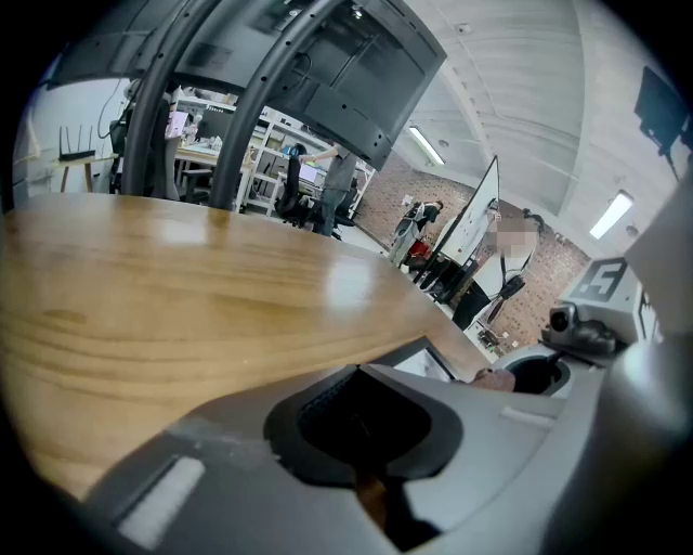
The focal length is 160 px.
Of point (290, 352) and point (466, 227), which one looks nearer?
point (290, 352)

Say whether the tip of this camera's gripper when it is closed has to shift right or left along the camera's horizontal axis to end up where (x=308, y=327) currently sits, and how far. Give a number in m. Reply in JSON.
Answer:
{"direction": "left", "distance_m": 0.047}

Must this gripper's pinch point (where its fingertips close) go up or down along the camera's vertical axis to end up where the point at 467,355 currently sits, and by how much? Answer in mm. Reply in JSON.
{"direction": "down", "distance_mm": 75}

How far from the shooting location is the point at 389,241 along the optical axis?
4128 mm

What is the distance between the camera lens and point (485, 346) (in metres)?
2.24

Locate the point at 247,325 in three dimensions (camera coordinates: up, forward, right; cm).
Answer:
(-3.5, 11.6, -8.3)

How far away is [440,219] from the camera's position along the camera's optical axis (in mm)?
3269

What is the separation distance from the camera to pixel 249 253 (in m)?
0.20

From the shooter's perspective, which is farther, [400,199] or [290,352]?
[400,199]

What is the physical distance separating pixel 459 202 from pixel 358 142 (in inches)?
143.20

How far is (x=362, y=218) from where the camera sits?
457.1 centimetres

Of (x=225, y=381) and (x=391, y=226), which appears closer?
(x=225, y=381)

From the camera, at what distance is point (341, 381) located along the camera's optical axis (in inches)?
3.40

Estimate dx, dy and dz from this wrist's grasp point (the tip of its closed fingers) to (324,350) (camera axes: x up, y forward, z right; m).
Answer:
(-0.006, 0.024, -0.030)

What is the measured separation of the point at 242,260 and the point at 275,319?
0.317ft

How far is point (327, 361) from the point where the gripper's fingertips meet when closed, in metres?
0.03

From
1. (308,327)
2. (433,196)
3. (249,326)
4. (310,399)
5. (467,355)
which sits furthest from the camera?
(433,196)

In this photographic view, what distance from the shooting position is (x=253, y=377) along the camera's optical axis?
0.09m

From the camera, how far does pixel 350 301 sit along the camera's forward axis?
0.701 ft

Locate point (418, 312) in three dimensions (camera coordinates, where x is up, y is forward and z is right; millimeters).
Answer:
(-57, 287, 126)

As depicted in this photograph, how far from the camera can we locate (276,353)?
0.363 feet

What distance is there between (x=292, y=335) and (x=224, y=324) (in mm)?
56

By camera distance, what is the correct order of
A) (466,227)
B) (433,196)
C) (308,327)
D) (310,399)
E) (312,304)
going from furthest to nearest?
(433,196)
(466,227)
(312,304)
(308,327)
(310,399)

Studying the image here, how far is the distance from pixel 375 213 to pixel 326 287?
4.57 m

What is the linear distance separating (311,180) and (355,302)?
8.710 ft

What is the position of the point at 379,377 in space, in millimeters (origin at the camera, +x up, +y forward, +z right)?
(-56, 87, 17)

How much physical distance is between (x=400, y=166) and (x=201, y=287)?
494.2 cm
